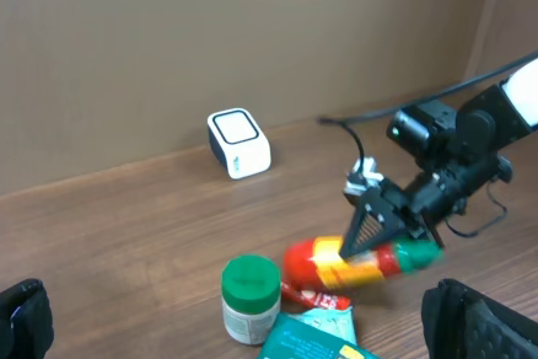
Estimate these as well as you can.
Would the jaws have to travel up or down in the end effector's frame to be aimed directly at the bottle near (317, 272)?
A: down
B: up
A
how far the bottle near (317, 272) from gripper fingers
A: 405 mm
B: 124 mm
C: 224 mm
A
